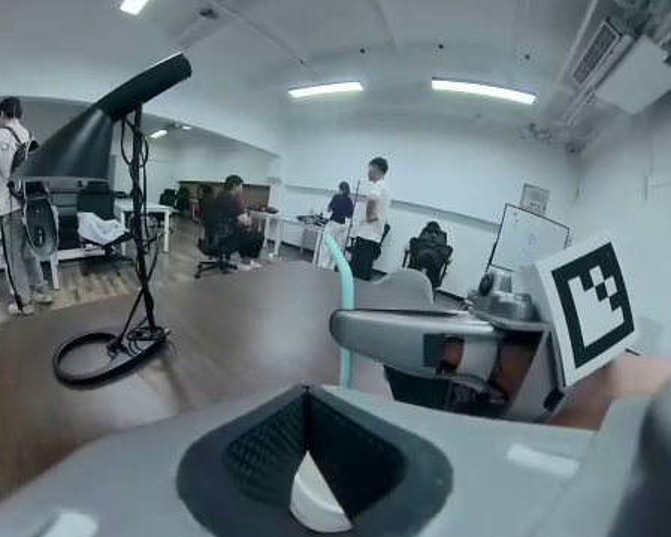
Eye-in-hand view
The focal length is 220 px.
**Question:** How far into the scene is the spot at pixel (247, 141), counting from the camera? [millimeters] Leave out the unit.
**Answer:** 3961

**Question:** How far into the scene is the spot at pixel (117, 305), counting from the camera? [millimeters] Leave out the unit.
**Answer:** 387

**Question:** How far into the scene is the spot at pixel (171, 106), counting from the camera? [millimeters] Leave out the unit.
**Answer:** 2526

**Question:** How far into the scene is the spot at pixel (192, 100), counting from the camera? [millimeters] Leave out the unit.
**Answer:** 2761

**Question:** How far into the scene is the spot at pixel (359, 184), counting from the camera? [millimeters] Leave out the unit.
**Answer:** 4165

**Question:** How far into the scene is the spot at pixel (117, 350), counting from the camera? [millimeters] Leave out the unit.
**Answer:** 264

